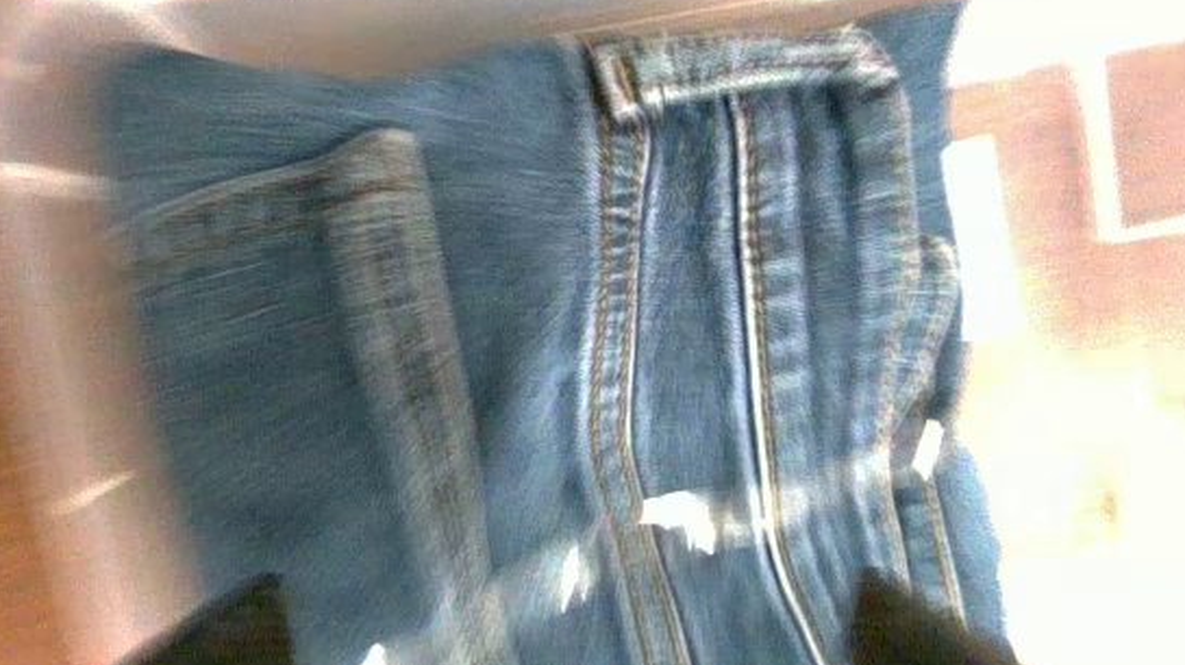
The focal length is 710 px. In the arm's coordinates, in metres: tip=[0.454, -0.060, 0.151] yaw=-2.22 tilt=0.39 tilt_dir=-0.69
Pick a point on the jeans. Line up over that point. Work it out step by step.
Jeans: at (618, 405)
Where the gripper would land: (569, 499)
Offset right in the picture ≈ 0.011 m
Offset up in the picture ≈ 0.021 m
Picture right, in the arm's axes = (cos(yaw), sin(yaw)) = (cos(-2.22), sin(-2.22)) = (-0.605, -0.797)
Picture up, in the arm's axes = (-sin(yaw), cos(yaw)) = (0.797, -0.605)
Move = offset right · picture right + offset up · picture up = 0.011 · (-0.605, -0.797) + 0.021 · (0.797, -0.605) = (0.010, -0.021) m
Target = tip + move = (0.454, -0.060) + (0.010, -0.021) = (0.464, -0.081) m
Distance to move = √(0.010² + (-0.021)²) = 0.023 m
Lined up before moving (within 0.02 m)? 0.023 ≥ 0.02, so no
